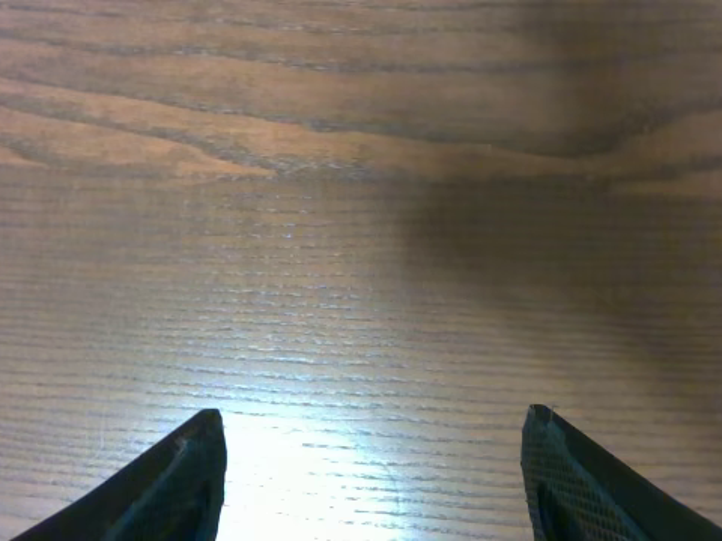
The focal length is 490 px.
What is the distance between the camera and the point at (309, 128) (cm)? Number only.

20.6

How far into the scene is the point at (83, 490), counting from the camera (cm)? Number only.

20.2

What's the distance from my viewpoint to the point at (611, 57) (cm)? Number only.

19.9

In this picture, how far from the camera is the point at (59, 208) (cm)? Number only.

21.1

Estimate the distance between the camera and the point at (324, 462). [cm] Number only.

19.6

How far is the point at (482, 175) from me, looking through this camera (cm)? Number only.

20.0

